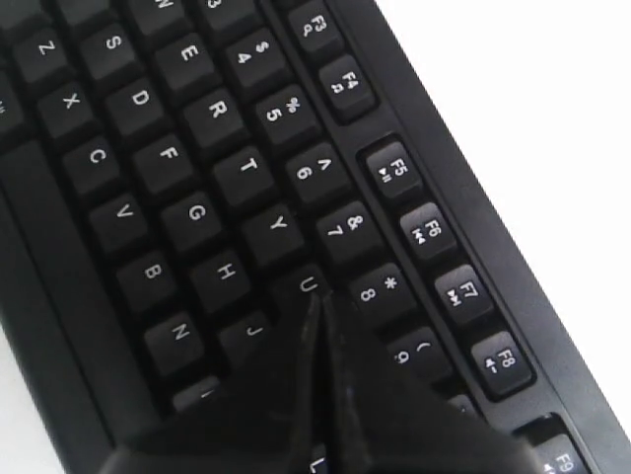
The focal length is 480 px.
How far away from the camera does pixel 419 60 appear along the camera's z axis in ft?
0.531

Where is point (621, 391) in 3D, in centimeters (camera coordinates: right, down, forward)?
(9.1, 5.1, 14.5)

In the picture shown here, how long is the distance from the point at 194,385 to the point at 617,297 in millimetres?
127

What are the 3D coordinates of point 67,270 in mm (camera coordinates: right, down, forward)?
(-71, 15, 141)

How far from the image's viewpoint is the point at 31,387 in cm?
14.3

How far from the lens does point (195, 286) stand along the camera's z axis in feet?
0.447

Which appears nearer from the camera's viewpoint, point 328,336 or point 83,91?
point 328,336

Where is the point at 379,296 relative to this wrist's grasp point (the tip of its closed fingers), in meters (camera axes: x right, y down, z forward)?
(0.016, -0.012, 0.011)

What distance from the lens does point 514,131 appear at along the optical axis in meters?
0.157

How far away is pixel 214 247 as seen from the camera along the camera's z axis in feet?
0.453

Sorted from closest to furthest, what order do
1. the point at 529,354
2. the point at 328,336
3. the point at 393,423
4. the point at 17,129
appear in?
1. the point at 393,423
2. the point at 328,336
3. the point at 529,354
4. the point at 17,129

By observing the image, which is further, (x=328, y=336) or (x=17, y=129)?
(x=17, y=129)

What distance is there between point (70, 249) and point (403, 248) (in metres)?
0.095

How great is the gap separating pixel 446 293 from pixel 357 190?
37 millimetres

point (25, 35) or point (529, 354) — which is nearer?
point (529, 354)

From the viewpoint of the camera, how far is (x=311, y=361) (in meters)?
0.085

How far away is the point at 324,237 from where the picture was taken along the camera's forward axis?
0.439 ft

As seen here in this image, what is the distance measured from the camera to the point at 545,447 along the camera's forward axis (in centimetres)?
12.2

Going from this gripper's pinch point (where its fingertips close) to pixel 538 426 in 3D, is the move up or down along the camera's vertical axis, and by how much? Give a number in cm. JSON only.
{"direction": "down", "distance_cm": 1.9}

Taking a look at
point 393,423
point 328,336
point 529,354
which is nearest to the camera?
point 393,423

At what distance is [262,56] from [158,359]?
3.55 inches

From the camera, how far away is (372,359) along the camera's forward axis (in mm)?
83

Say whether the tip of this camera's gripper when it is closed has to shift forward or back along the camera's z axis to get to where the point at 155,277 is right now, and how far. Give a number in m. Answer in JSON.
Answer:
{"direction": "forward", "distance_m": 0.018}

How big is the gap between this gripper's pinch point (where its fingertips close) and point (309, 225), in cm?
3.6

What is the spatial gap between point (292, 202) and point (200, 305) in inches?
1.52

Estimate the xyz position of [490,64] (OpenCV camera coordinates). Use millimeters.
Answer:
(57, -50, 160)

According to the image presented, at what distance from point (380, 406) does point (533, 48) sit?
0.137 m
